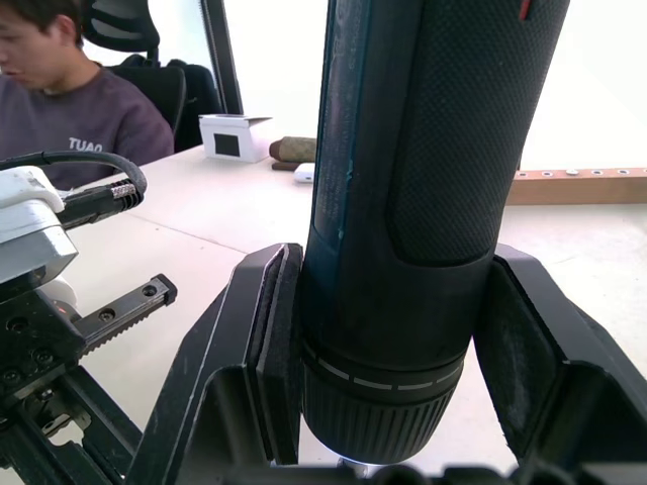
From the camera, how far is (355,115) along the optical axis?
0.061 meters

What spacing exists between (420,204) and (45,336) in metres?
0.137

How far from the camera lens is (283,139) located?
0.621m

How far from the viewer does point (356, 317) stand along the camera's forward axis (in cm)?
7.1

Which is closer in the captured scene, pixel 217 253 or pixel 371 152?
pixel 371 152

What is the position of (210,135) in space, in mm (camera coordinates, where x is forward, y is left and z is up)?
(690, 196, 183)

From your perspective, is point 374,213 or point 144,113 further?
point 144,113

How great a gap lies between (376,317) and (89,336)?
0.442ft

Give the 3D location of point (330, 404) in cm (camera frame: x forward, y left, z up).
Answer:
(8.4, -0.1, -3.5)

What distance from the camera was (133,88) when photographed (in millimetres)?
887

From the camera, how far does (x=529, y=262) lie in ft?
0.245

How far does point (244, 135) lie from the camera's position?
0.649m

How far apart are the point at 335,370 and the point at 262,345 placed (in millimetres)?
23

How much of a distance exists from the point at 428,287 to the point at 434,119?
0.090 feet

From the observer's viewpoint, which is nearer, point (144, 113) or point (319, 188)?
point (319, 188)

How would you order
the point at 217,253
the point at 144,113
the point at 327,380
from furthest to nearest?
the point at 144,113 → the point at 217,253 → the point at 327,380

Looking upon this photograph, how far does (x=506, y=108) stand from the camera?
0.059 metres

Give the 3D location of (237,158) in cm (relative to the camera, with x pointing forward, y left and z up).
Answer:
(66.5, 14.5, 13.8)

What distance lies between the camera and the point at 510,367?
6.8 centimetres

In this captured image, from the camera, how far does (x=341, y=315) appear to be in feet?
0.238

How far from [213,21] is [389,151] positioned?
1.098 metres

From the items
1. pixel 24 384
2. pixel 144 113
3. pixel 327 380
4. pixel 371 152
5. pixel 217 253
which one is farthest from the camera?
pixel 144 113
